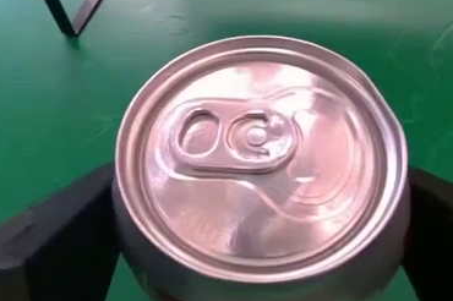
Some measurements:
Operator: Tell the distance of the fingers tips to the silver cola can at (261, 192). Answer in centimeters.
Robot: Around 3.4 cm to the silver cola can at (261, 192).
